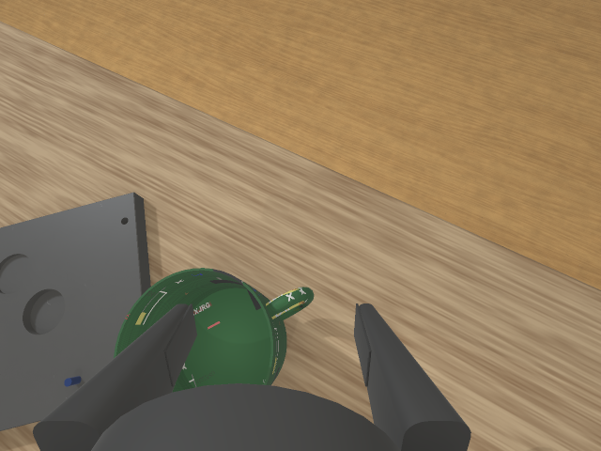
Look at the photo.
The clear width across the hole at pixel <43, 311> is 34 millimeters.
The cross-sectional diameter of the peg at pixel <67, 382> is 5 millimeters.
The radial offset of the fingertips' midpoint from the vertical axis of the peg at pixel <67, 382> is 160 millimeters.
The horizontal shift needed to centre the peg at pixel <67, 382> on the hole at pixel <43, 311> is 61 millimeters.
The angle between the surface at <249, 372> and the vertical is 90°.
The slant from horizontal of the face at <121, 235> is 0°.
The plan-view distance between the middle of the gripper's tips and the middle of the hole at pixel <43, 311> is 194 millimeters.
